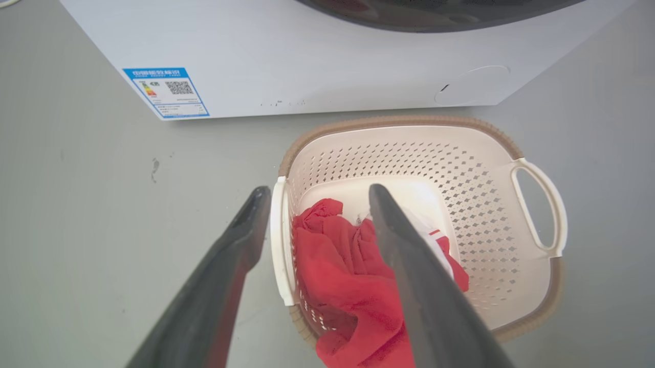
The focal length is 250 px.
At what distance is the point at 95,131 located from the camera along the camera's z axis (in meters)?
0.404

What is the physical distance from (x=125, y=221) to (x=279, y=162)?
0.804 ft

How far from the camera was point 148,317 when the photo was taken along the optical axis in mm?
327

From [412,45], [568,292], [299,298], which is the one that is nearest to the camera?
[299,298]

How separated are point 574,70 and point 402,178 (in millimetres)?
573

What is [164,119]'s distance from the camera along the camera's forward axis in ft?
1.266

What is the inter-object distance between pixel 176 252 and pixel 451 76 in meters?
0.483

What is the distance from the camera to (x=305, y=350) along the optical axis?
0.338m

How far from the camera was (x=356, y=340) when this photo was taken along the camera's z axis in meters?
0.195

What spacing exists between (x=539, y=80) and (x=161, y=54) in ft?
2.409

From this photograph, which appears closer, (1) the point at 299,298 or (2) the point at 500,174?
(1) the point at 299,298

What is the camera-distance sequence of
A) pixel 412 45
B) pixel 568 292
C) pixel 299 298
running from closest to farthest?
pixel 299 298 → pixel 412 45 → pixel 568 292

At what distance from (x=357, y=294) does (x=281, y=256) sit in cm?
7.3

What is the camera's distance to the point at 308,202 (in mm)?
388

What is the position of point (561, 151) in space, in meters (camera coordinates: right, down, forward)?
(0.491, -0.054, 0.505)

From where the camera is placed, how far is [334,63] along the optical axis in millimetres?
318

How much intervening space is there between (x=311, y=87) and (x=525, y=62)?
0.322 metres

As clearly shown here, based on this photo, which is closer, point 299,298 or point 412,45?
point 299,298

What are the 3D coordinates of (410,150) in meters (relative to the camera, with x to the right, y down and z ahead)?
(0.119, -0.037, 0.357)

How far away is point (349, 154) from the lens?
342mm

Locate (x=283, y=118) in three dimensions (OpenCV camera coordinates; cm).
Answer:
(-7.6, -10.4, 44.5)

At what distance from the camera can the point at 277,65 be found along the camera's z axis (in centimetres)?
30.7

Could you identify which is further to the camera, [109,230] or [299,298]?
[109,230]
